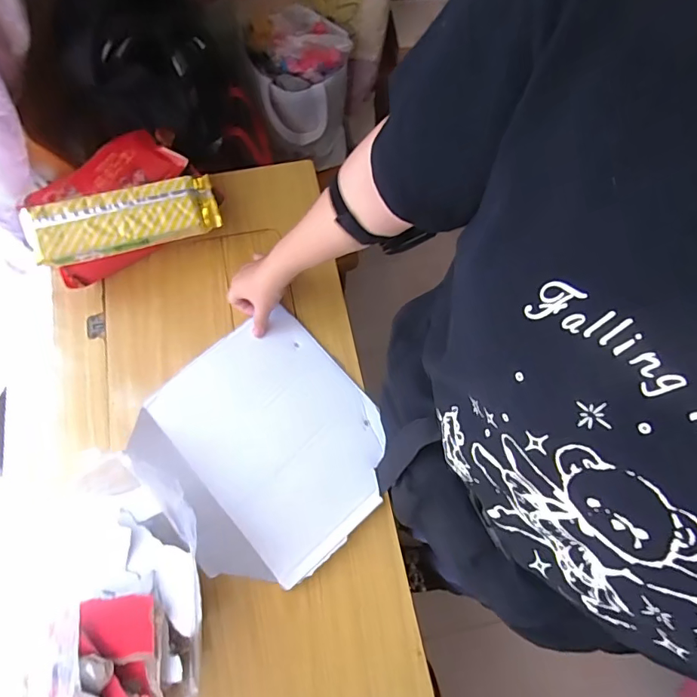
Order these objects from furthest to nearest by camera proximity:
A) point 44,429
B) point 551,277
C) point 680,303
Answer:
point 44,429
point 551,277
point 680,303

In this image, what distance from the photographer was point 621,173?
0.588 ft

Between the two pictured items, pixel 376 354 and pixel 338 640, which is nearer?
pixel 338 640

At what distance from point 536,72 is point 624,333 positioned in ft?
0.368

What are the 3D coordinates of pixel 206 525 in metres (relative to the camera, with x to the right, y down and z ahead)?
(-0.172, 0.214, 0.562)

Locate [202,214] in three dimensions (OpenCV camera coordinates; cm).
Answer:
(-20.7, -19.0, 65.9)

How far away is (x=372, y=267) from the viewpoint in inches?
28.55

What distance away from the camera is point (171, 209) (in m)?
0.650

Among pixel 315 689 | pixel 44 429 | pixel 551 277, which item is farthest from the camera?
pixel 44 429

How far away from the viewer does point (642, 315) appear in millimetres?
180

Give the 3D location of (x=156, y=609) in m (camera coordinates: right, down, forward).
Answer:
(-0.208, 0.283, 0.504)

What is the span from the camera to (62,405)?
2.549 feet

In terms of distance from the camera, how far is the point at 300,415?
64.9 cm

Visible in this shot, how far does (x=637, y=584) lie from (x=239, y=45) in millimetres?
1221

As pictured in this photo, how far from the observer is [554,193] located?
20.3 cm

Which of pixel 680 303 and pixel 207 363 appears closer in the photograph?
pixel 680 303

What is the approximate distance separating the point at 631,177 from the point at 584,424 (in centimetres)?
10.2

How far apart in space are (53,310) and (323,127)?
25.94 inches

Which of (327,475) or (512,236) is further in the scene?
(327,475)

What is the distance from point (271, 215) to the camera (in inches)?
29.73

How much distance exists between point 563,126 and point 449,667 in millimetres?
1513

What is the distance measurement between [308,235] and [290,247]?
0.103ft

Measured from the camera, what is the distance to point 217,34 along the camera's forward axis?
1.015 m
